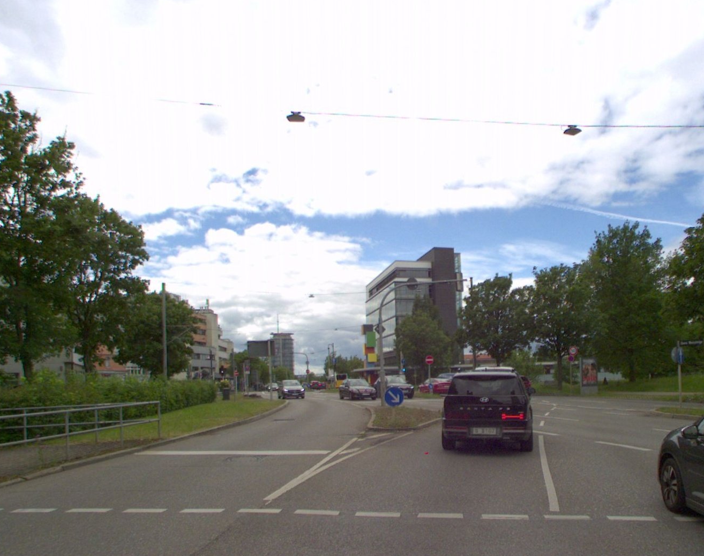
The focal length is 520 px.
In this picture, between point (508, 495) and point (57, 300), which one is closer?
point (508, 495)

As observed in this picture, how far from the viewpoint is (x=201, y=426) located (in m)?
16.4

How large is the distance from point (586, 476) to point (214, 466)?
258 inches

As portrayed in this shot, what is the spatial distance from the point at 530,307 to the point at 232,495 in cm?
3523

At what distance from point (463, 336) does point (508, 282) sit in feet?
19.5

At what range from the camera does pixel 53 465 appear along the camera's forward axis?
9192mm

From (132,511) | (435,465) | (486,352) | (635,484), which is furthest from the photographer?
(486,352)

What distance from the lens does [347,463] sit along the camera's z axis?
940 centimetres

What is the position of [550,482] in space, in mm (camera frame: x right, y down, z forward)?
(2986, 2999, 7161)

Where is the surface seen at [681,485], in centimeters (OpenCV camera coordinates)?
(356, 217, 499)

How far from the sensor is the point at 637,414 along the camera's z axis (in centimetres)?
1816

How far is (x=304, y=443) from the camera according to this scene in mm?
12727

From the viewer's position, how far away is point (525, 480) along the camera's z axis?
24.2 ft

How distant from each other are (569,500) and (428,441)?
6.53m

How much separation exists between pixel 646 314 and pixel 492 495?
36.8 m

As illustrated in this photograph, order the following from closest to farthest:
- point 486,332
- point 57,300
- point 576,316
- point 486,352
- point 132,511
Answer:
point 132,511 < point 57,300 < point 576,316 < point 486,352 < point 486,332

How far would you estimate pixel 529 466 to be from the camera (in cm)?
862

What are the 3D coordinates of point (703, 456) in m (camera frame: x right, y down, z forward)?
(3.43, 1.68, 4.53)

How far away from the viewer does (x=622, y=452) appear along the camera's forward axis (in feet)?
32.3

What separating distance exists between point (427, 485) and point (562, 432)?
27.1 feet

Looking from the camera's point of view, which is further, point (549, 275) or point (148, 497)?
point (549, 275)

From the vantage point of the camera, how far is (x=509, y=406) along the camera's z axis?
927 centimetres

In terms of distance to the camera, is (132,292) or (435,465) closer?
(435,465)
